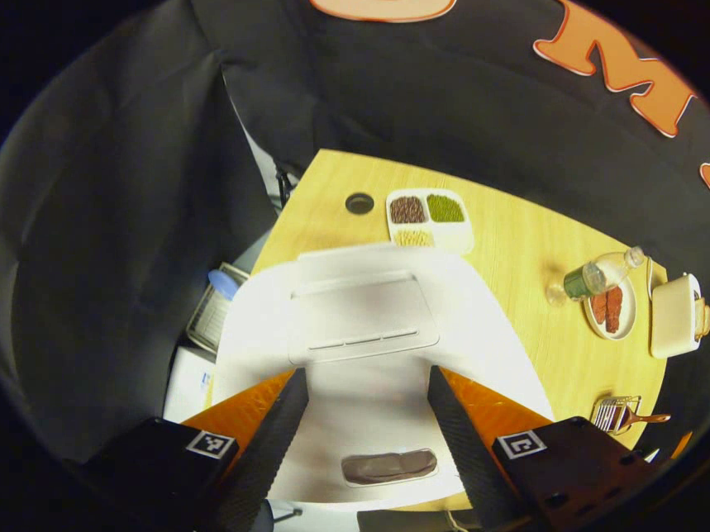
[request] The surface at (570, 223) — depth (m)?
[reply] 0.48
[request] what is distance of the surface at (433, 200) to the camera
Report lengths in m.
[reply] 0.49
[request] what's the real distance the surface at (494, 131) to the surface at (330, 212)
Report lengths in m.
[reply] 0.41
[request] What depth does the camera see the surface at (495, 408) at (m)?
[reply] 0.09
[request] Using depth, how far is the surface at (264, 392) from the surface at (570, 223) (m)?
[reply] 0.71
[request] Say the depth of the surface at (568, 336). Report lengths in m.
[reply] 0.37
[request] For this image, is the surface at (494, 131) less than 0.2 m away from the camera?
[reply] no
